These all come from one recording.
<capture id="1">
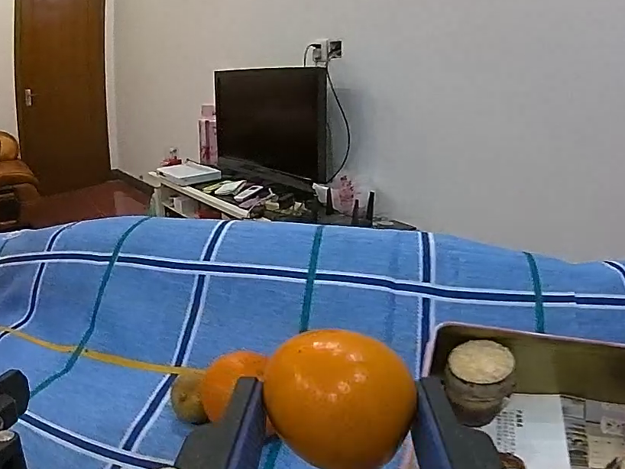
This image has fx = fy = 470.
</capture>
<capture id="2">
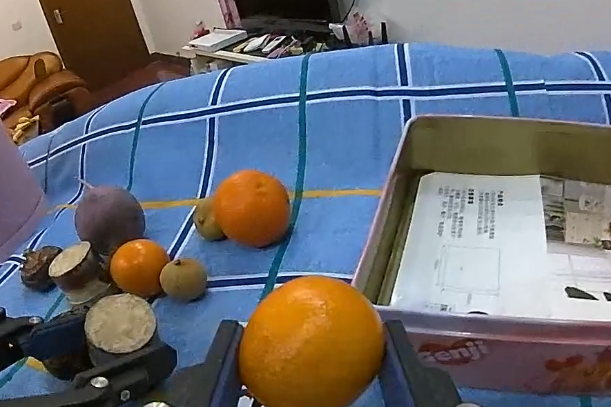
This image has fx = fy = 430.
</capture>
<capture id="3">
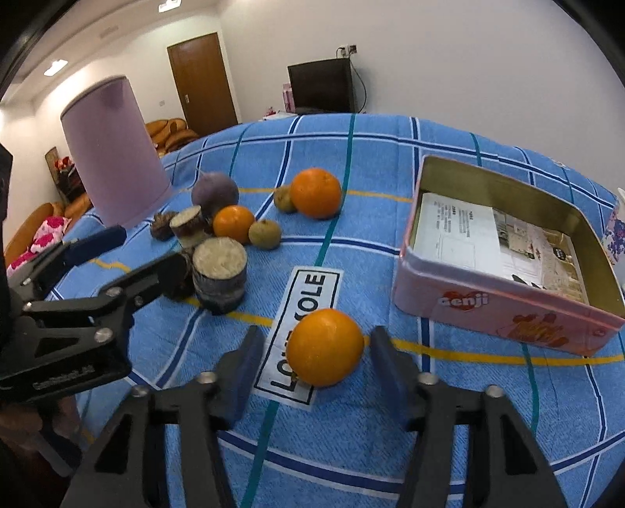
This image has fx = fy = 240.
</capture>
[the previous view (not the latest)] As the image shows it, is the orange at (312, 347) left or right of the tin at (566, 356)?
Left.
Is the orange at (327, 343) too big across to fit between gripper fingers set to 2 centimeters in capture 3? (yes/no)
Yes.
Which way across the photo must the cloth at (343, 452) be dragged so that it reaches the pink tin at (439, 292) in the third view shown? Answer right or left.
Right.
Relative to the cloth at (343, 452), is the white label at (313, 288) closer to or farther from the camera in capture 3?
Farther.
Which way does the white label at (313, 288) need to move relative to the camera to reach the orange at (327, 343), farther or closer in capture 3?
Closer.
